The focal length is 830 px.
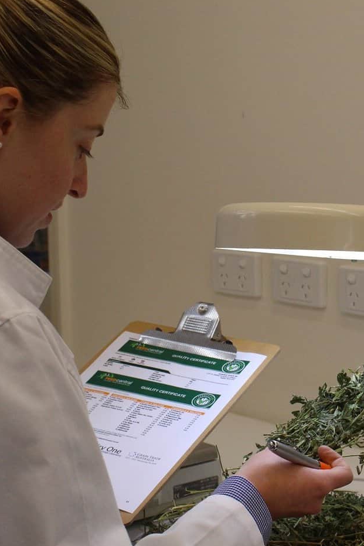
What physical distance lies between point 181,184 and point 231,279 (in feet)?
0.90

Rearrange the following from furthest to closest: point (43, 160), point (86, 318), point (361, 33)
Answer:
point (86, 318) > point (361, 33) > point (43, 160)

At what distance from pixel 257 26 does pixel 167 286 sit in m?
0.67

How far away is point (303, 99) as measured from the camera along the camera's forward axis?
174 cm

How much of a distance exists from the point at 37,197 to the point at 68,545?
34cm

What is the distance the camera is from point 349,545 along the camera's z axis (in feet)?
3.21

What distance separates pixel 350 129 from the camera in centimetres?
166

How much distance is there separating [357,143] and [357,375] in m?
0.69

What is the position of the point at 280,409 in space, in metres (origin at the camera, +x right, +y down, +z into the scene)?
(0.22, 0.31, 1.86)

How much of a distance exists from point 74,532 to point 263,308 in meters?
1.21

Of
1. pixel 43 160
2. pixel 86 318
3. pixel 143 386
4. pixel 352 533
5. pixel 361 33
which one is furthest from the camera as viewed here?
pixel 86 318

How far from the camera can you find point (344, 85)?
1.66m

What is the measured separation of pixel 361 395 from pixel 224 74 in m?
1.04

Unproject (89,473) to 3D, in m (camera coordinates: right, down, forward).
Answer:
(-0.08, 0.17, 0.72)

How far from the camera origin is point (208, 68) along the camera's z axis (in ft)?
6.29

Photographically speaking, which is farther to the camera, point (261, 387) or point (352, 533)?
point (261, 387)

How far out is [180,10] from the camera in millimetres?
1970

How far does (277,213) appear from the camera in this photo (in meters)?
0.93

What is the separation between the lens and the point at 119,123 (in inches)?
84.5

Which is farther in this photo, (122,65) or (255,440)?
(122,65)

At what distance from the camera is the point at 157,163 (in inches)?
81.4

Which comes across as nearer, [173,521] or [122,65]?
[173,521]

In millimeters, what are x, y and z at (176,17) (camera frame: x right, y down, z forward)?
(-13, -610, 1981)
